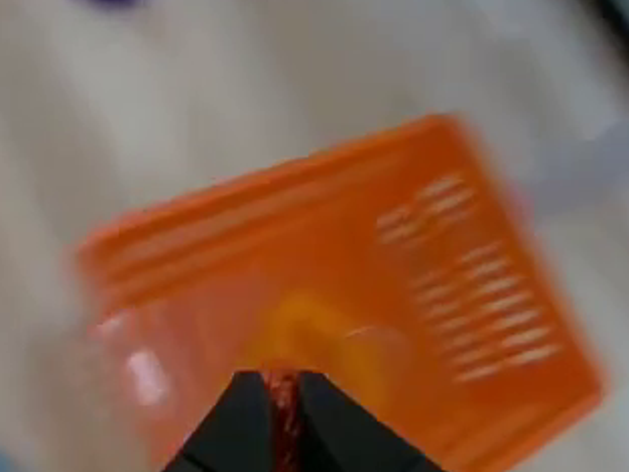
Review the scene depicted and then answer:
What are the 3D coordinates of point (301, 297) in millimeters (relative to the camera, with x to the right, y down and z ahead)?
(-6, 24, 254)

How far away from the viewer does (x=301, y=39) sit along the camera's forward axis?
1.027 feet

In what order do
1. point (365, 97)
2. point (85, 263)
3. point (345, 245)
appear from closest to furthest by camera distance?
point (85, 263) → point (345, 245) → point (365, 97)

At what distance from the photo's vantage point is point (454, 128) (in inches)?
9.66

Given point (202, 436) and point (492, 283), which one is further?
point (492, 283)

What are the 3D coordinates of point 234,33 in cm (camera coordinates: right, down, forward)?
(-3.6, -8.9, 29.6)

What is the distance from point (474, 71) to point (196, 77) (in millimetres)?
155

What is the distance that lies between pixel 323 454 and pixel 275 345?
0.167 metres

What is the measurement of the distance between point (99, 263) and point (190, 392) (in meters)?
0.071

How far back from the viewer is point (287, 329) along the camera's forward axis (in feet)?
0.808

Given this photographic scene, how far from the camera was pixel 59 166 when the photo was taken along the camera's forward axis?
233mm

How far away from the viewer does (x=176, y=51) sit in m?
0.277

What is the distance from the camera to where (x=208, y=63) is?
0.283m

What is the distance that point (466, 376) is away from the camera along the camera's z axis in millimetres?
269

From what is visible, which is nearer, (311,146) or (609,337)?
(311,146)

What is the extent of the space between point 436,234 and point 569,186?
0.170 feet

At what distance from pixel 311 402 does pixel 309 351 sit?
0.512ft

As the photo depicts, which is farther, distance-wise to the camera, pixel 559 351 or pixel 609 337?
pixel 609 337

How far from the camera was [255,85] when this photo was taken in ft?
0.951

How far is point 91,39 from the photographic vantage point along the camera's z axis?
0.854 ft

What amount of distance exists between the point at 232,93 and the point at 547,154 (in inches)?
6.82

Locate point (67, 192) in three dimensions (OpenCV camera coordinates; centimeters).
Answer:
(-9.0, -1.6, 23.1)

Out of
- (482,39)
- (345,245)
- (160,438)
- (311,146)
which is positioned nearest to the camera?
(160,438)
